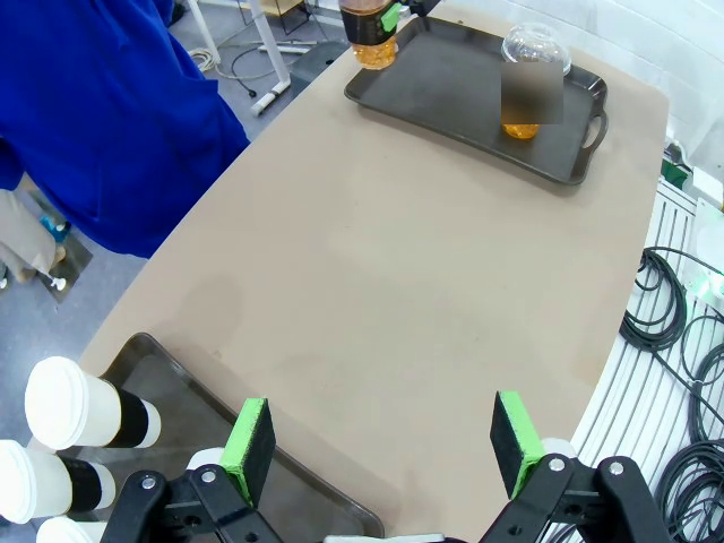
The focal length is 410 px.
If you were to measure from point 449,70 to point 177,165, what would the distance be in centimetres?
50.3

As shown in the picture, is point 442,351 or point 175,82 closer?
point 442,351

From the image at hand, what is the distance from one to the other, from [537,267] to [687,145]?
0.95m

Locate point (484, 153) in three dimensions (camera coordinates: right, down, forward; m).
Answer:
(0.180, -0.181, 0.561)

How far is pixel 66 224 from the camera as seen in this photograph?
1.70m

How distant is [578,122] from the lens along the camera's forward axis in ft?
1.86

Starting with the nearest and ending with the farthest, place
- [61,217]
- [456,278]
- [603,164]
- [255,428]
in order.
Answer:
1. [255,428]
2. [456,278]
3. [603,164]
4. [61,217]

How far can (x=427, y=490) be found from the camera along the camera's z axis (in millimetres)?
394

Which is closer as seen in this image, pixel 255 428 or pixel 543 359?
pixel 255 428

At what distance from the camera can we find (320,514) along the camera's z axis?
39.2 centimetres

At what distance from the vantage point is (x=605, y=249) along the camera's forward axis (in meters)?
0.48

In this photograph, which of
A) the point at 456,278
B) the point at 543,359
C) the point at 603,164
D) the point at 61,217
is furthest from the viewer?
the point at 61,217

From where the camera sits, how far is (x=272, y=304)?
0.50 metres

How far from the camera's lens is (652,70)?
88.3 centimetres

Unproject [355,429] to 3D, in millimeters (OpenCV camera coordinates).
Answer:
(-6, 167, 429)

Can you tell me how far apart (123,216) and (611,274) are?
0.78 m

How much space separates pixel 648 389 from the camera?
0.53 m

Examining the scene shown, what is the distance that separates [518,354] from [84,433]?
462 millimetres

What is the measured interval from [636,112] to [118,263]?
1903 millimetres

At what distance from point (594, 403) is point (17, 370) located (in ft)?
7.34

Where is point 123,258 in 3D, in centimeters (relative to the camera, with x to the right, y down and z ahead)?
(-105.8, -8.5, 161.8)

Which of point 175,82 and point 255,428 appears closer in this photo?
point 255,428

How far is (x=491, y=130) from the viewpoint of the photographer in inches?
22.56
